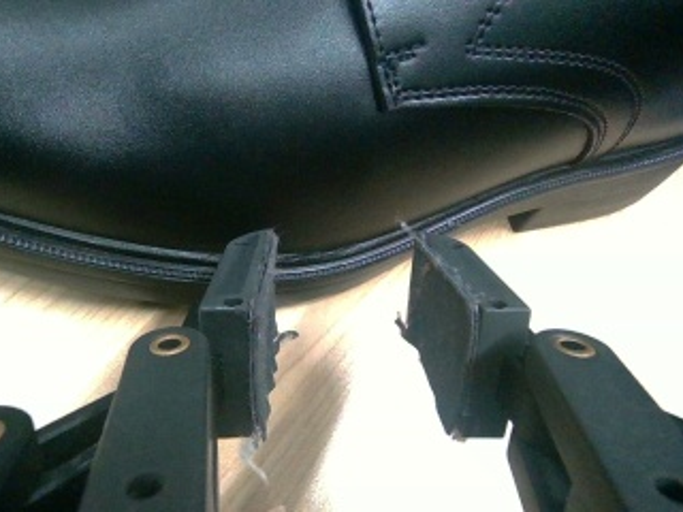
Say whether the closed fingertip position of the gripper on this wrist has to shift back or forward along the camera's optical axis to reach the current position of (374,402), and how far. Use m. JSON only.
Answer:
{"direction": "forward", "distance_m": 0.029}

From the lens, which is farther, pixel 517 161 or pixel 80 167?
pixel 517 161

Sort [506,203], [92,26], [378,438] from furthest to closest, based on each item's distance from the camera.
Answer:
1. [506,203]
2. [378,438]
3. [92,26]

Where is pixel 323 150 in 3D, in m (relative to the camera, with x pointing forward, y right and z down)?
(0.123, -0.005, -0.028)

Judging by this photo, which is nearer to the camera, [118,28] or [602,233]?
[118,28]

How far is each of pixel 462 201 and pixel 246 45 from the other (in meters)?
0.088

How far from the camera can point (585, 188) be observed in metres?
0.190

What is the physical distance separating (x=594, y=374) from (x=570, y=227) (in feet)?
0.538

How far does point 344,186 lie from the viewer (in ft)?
0.430

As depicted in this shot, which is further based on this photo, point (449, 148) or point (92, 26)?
point (449, 148)

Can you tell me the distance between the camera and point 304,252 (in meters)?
0.137

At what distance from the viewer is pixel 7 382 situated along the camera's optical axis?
10.3cm

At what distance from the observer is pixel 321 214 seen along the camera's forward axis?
0.133 meters

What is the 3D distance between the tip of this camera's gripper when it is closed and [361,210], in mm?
31

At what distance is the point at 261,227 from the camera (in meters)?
0.119

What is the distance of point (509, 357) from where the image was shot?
0.078 m

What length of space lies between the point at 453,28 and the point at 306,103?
4.4cm

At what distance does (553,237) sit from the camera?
0.208 metres

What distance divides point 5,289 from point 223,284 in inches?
2.97

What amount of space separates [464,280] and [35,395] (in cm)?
10.0

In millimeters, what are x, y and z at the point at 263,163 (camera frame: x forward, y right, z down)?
(119, -20, -24)

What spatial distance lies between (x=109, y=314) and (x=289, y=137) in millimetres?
67

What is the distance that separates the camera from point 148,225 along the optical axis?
115mm

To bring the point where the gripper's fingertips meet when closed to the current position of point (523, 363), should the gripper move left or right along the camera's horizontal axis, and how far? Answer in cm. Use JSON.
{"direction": "right", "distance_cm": 2.9}

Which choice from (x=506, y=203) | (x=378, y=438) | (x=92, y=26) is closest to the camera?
(x=92, y=26)

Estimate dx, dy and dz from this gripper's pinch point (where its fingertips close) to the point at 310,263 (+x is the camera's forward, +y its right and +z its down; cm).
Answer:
(2.4, -0.9, 0.0)

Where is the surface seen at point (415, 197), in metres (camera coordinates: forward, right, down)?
(0.146, 0.022, -0.018)
